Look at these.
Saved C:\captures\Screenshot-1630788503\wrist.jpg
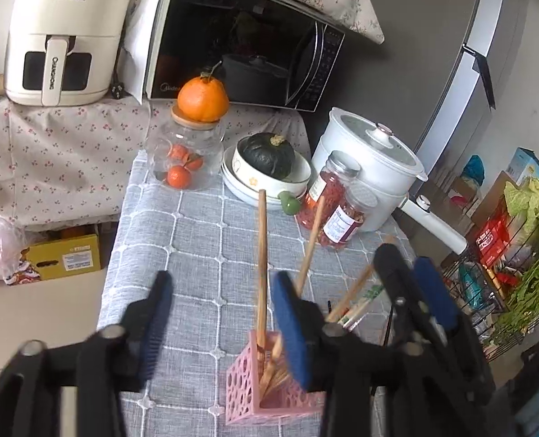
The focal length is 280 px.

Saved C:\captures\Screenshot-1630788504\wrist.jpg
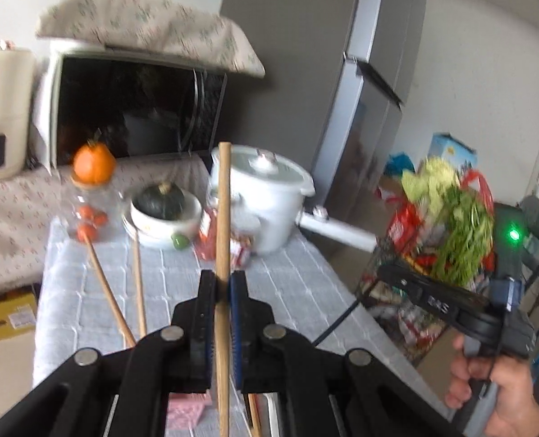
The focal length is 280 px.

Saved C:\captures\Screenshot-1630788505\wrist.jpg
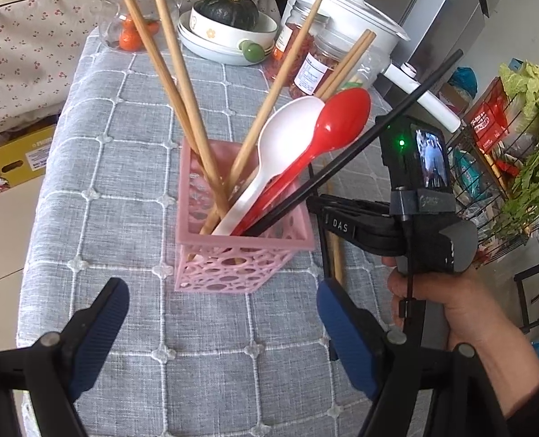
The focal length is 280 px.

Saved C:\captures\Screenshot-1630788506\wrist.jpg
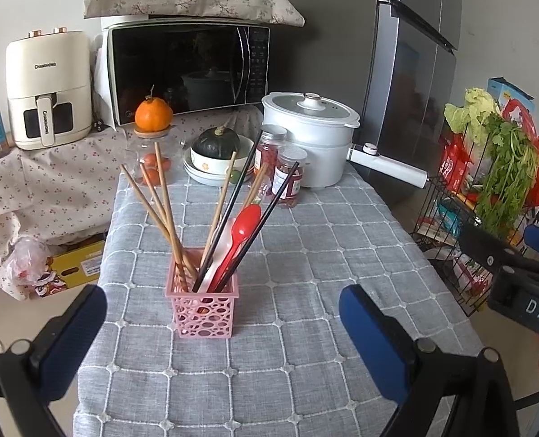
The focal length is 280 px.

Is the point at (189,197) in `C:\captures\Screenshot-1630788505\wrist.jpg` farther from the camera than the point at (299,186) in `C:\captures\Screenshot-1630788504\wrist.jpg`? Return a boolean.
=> False
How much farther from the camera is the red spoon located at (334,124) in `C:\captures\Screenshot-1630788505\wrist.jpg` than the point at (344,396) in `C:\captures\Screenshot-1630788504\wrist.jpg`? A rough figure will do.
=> 8 cm
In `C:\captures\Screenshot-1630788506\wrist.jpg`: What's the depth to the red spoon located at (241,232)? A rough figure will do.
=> Approximately 29 cm
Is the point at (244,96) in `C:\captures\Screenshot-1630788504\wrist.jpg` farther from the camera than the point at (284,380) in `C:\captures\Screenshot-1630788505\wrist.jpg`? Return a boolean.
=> True
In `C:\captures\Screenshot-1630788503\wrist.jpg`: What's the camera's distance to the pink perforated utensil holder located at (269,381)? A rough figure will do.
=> Approximately 21 cm
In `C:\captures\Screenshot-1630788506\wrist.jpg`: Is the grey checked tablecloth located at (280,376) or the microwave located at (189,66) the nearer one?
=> The grey checked tablecloth
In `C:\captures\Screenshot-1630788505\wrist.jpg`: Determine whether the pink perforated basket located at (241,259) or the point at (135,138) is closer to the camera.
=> The pink perforated basket located at (241,259)
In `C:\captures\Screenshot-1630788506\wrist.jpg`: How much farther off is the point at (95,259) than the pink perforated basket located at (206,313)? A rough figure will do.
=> Approximately 37 cm
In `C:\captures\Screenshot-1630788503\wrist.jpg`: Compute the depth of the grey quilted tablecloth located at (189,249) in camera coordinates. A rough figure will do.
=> Approximately 38 cm
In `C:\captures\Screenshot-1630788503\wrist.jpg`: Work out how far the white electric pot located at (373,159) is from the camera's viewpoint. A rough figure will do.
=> Approximately 46 cm
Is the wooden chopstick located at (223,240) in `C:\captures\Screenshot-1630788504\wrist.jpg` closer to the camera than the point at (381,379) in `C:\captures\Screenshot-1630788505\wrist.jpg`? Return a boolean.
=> False
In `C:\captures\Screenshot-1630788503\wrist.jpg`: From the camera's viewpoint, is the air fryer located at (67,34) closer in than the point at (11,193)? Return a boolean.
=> True
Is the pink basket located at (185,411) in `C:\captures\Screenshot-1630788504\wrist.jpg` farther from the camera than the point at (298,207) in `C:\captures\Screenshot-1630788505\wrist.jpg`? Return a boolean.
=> True
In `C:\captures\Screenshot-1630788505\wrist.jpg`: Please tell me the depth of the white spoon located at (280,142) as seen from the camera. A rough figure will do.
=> Approximately 16 cm
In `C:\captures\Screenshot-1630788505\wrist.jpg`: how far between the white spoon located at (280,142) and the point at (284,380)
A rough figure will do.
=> Approximately 18 cm
